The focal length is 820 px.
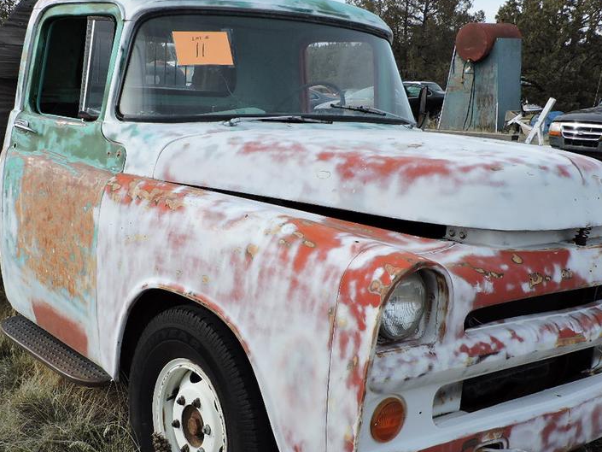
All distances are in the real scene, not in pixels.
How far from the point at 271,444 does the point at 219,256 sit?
60cm

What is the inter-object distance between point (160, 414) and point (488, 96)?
40.7ft

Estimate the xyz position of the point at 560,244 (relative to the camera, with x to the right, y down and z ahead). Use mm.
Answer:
(836, 62, 2699)

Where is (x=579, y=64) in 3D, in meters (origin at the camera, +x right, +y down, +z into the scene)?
(9.76, -5.66, 29.75)

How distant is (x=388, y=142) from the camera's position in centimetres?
304

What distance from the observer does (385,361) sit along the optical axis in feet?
6.98

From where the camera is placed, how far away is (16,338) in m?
3.68

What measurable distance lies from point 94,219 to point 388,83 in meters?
1.66

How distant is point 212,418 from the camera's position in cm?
266

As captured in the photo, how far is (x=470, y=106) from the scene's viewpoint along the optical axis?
572 inches

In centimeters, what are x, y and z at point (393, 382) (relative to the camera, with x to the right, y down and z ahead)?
(24, 41, 213)

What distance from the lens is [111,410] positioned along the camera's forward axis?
3.72m

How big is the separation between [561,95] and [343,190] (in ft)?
95.5

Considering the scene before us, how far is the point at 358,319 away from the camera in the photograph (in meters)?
2.08

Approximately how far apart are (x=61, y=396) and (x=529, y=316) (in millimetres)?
2330

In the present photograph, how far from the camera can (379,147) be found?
2885mm

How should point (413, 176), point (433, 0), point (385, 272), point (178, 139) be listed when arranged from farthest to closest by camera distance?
1. point (433, 0)
2. point (178, 139)
3. point (413, 176)
4. point (385, 272)

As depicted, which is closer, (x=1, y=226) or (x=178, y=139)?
(x=178, y=139)

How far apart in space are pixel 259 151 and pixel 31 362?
87.6 inches

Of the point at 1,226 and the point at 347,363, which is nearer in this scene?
the point at 347,363

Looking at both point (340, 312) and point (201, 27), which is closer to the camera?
point (340, 312)

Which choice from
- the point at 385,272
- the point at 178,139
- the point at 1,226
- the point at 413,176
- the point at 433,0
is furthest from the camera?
the point at 433,0

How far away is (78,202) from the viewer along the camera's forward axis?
3291mm
